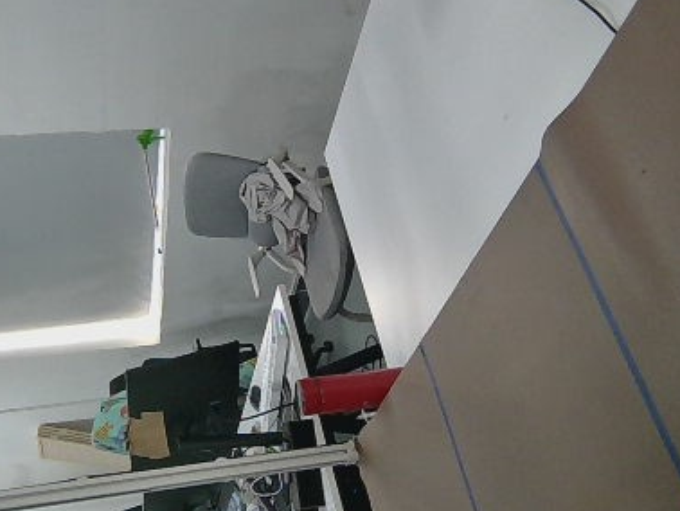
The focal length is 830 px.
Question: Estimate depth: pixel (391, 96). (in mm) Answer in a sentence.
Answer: In camera coordinates, pixel (391, 96) has a depth of 1520 mm.

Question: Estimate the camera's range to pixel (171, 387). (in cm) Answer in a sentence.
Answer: In this image, the depth of pixel (171, 387) is roughly 227.6 cm.

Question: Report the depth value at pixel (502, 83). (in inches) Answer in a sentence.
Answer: The camera sees pixel (502, 83) at a depth of 45.5 in.

